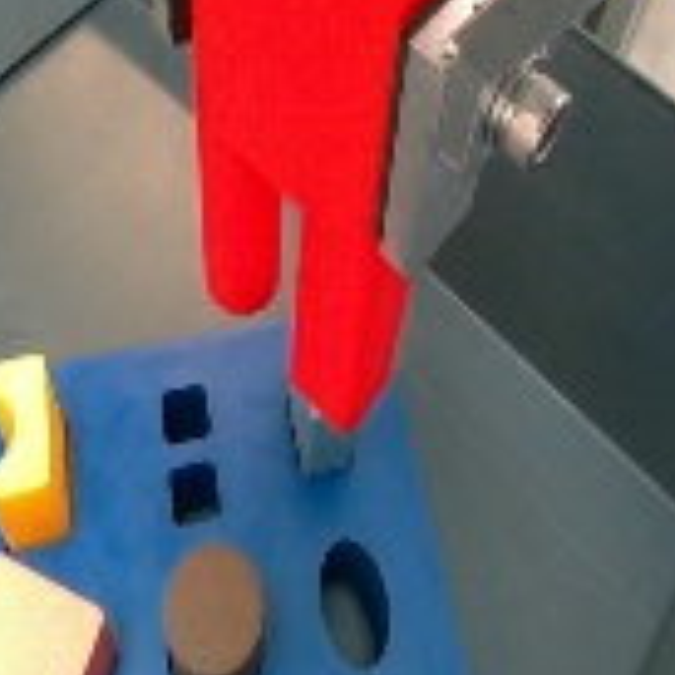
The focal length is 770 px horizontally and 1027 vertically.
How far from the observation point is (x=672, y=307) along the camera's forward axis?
0.41 metres

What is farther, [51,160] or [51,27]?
[51,27]

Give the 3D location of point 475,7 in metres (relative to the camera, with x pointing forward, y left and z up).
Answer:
(0.105, -0.019, 0.034)

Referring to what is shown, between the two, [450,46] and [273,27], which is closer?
[450,46]

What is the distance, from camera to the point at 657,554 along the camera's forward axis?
1.472ft

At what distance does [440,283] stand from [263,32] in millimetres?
379

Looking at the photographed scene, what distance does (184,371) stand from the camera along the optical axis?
1.317 feet

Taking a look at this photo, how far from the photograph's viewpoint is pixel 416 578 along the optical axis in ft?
1.23

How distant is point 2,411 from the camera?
34.4 cm

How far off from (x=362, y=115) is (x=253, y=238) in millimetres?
60

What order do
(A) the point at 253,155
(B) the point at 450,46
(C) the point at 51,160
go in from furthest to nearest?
(C) the point at 51,160, (A) the point at 253,155, (B) the point at 450,46

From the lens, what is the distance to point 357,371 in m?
0.17

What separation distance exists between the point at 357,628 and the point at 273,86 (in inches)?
12.18

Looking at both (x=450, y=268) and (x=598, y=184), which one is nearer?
(x=598, y=184)

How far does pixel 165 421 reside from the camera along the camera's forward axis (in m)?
0.41

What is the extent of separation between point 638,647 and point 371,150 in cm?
36.6

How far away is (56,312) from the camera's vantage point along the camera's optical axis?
18.19 inches

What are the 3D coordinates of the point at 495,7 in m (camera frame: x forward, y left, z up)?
(0.104, -0.021, 0.034)

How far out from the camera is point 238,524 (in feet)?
1.23

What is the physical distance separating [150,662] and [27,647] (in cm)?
6.6

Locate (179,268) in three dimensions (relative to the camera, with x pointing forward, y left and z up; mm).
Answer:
(483, 101, 33)

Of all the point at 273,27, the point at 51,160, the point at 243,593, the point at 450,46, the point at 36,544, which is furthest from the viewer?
the point at 51,160

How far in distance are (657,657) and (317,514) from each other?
18.6 cm
